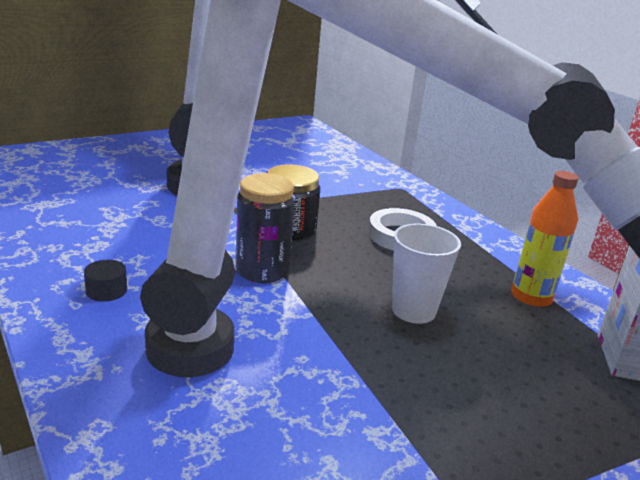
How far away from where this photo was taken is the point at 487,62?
0.569 metres

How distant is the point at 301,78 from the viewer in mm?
1517

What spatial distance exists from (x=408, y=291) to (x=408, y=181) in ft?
1.596

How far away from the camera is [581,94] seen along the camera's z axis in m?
0.584

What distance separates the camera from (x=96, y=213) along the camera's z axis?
1.016 meters

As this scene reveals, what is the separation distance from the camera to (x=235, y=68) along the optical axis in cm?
54.7

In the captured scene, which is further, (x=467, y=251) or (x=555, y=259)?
(x=467, y=251)

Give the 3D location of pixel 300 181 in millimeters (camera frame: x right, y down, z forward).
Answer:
(-29, -88, 960)

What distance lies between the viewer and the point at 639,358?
74.6 cm

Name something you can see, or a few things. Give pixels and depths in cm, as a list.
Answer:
- cup (421, 270): 77.7 cm
- cap (105, 280): 79.3 cm

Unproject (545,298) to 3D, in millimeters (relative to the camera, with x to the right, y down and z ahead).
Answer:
(310, 81, 882)

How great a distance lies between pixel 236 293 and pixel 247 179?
0.498 feet

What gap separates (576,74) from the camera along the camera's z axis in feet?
1.982

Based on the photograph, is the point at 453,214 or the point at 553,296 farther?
the point at 453,214

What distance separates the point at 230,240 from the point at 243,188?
172mm

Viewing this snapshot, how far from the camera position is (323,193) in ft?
3.815

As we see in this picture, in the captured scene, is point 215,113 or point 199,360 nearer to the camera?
point 215,113

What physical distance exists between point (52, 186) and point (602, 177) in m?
0.873
